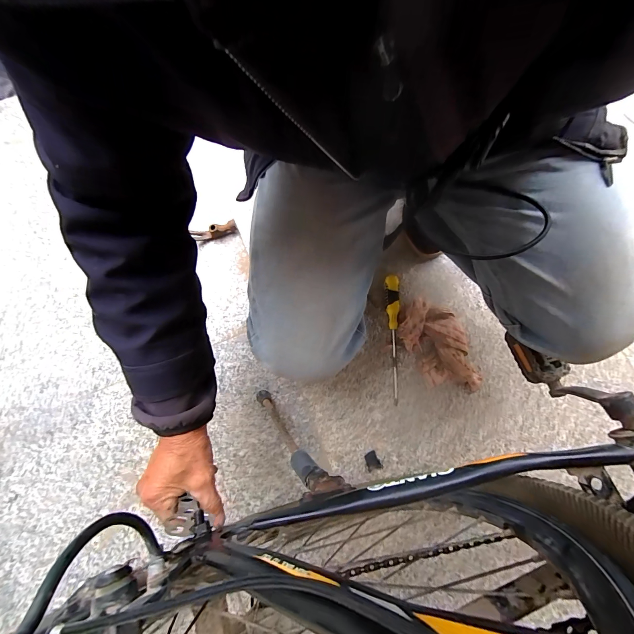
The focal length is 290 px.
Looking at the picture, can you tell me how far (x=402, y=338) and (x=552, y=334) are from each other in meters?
0.246

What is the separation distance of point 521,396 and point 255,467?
52.4 centimetres

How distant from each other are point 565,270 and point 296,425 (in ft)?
1.536

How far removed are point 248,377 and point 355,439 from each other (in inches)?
9.26

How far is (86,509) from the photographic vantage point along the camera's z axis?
51.2 cm

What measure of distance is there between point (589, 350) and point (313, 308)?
1.078ft

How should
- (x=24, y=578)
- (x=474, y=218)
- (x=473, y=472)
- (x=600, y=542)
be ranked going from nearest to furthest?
(x=600, y=542)
(x=473, y=472)
(x=474, y=218)
(x=24, y=578)

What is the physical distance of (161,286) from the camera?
0.954ft

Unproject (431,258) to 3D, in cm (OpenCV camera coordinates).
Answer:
(24.3, -12.5, 62.5)

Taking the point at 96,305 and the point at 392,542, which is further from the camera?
the point at 392,542

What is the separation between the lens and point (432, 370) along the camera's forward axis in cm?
56.7

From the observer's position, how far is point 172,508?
30.6 centimetres

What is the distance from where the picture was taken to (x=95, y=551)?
493 millimetres

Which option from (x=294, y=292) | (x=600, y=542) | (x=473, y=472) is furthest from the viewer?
(x=294, y=292)

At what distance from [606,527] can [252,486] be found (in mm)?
488

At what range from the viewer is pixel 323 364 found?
1.221 feet

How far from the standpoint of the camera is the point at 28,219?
2.140 feet

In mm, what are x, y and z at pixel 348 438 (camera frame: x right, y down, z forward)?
(59, 227, 548)

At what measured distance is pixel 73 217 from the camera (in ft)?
0.825

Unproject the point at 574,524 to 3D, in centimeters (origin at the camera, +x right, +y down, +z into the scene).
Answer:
(18.2, 14.7, 20.8)

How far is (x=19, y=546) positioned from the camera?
497mm

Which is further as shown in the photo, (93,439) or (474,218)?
(93,439)

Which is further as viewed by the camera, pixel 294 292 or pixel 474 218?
pixel 474 218
